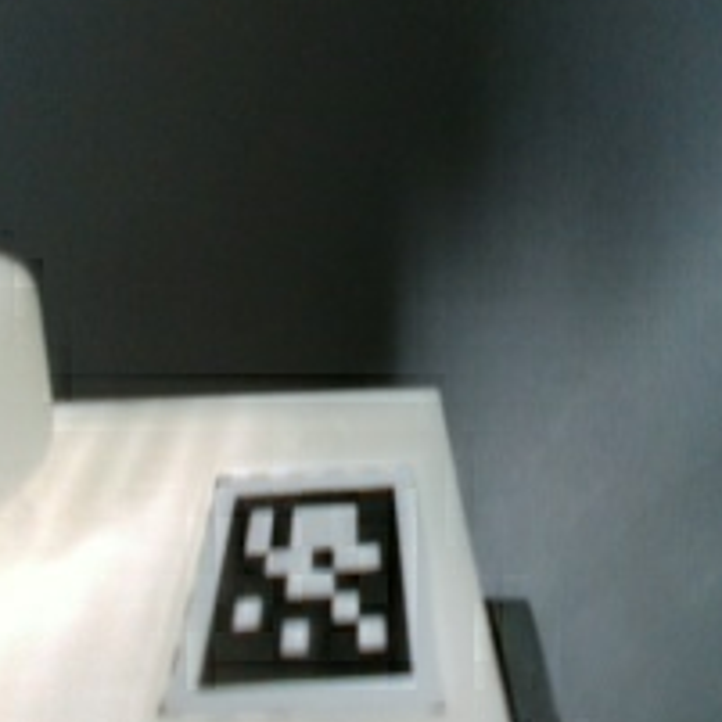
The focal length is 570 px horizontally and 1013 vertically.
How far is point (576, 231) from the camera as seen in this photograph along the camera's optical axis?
10.2 centimetres

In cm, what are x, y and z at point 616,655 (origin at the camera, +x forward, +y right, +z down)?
(12.0, 5.3, 3.5)

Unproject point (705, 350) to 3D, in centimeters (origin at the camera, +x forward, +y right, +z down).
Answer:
(10.6, 6.4, -0.1)

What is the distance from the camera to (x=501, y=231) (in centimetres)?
10.2

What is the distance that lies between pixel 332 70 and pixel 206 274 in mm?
31

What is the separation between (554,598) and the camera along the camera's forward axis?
4.62 inches

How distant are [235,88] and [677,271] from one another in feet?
0.27

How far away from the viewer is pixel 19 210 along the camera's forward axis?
10.2 centimetres

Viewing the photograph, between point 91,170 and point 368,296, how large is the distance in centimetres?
5.1

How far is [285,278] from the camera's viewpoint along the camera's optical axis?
105 millimetres

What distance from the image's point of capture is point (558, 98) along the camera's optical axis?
9.7 centimetres

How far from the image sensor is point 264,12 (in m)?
0.10

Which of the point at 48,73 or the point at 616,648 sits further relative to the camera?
the point at 616,648

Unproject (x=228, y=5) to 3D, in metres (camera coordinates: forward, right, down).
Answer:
(0.095, -0.022, -0.034)

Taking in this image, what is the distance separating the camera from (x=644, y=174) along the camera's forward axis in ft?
0.33

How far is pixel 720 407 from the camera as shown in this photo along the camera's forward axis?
0.355 ft

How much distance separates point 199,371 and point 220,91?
0.03 m

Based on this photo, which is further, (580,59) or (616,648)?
(616,648)

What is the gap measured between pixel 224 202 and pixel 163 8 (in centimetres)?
2.0

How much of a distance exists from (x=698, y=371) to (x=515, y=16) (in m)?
0.05
